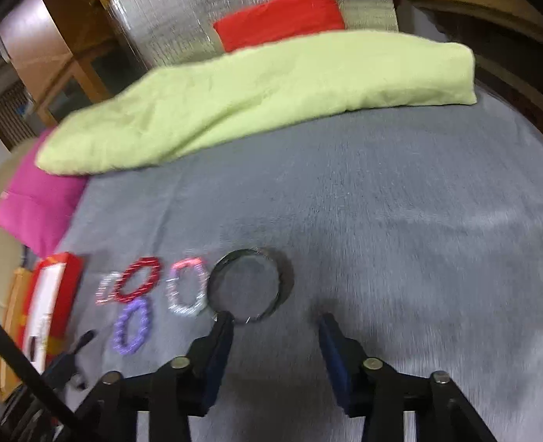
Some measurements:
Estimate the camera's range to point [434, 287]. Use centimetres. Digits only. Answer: 13.0
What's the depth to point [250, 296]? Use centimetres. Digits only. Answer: 16.9
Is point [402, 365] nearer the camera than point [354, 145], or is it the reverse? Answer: point [402, 365]
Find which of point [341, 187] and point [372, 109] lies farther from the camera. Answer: point [372, 109]
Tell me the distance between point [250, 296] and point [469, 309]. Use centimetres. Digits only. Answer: 16.0
